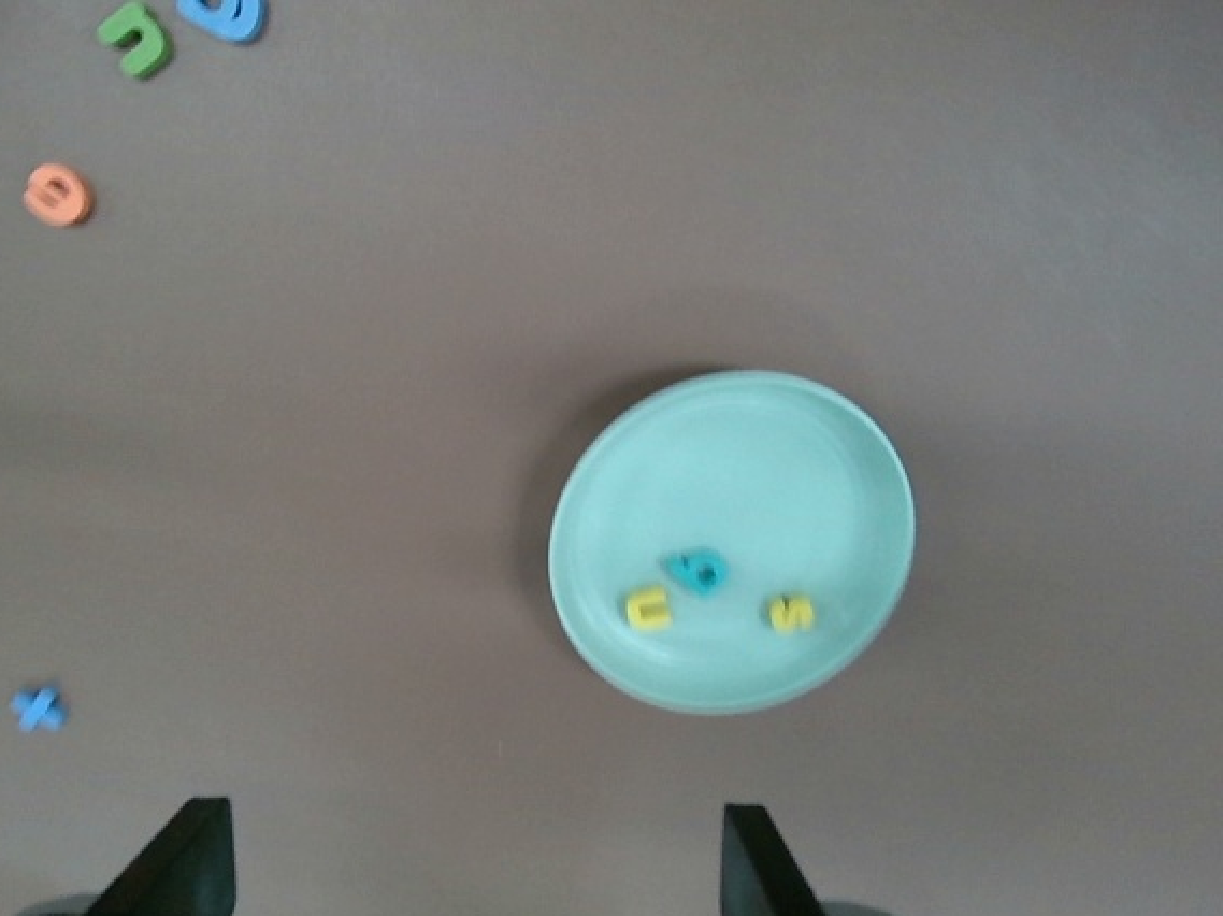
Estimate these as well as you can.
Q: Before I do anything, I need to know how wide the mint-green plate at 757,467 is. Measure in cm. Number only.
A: 19.7
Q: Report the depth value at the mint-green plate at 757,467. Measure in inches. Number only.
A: 17.8
